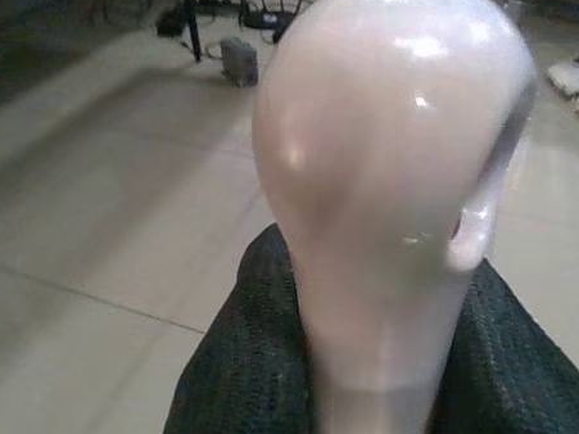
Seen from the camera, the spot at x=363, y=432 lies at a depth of 69 millimetres.
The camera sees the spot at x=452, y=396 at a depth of 68 millimetres.
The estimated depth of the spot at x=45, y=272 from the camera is 968 millimetres.
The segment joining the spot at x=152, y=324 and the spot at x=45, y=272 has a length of 244 millimetres.
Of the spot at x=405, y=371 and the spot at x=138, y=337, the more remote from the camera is the spot at x=138, y=337.
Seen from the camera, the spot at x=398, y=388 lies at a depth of 63 millimetres.
